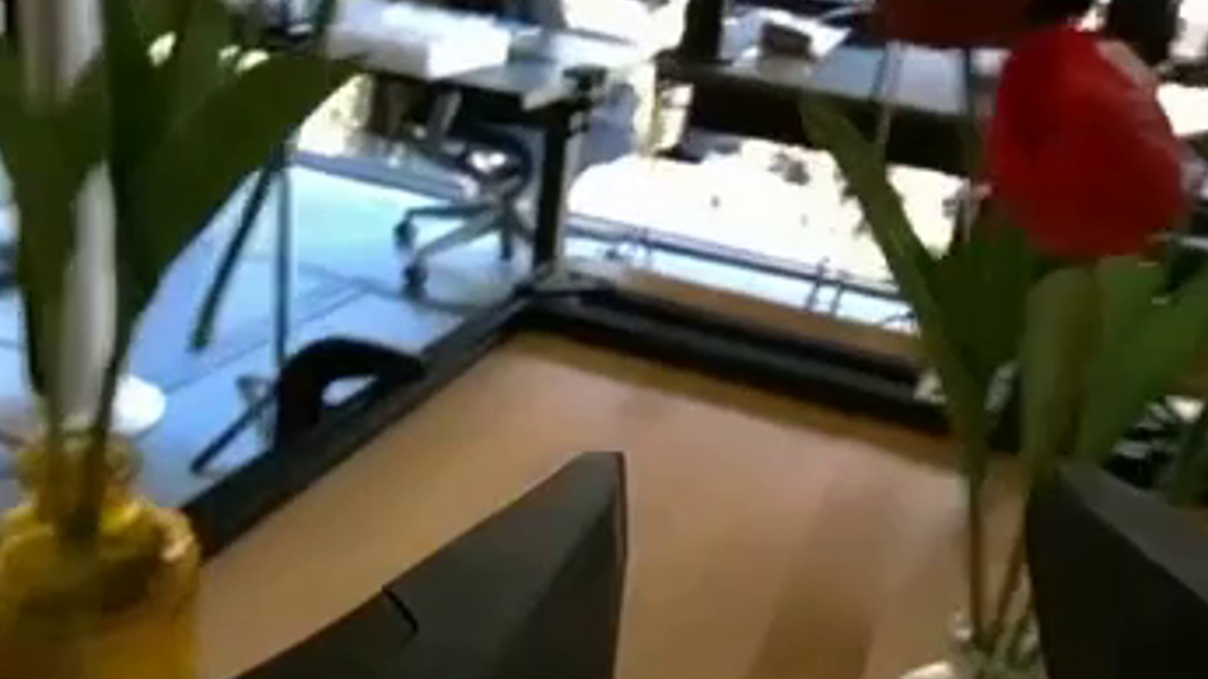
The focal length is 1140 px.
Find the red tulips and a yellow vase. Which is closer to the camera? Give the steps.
Red tulips: at (1087, 141), depth ≈ 18.1 cm
Yellow vase: at (85, 586), depth ≈ 33.8 cm
Compare the depths: 18.1 < 33.8
Answer: red tulips
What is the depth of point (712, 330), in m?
0.817
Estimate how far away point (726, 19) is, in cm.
116.6
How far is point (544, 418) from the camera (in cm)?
68.5
